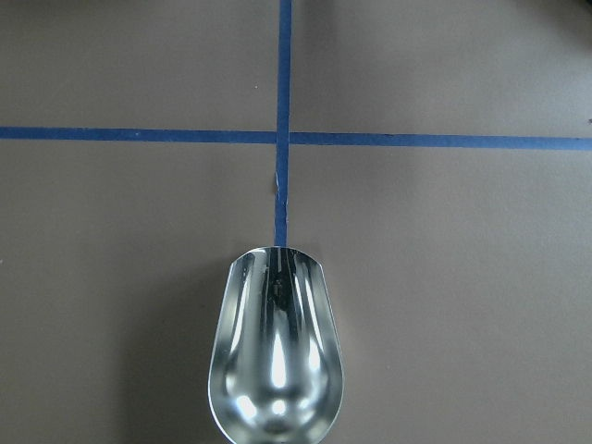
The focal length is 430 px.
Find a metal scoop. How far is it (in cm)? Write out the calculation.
Position in the image: (276, 374)
Edges: (214, 345), (338, 345)
Size in pixels = 338 - 214 = 124 px
Physical size ≈ 9.2 cm
Depth = focal length * physical size / size in pixels = 430 * 9.2 / 124 = 31.9 cm
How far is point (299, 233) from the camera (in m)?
0.348
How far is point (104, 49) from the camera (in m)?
0.348
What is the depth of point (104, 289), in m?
0.344
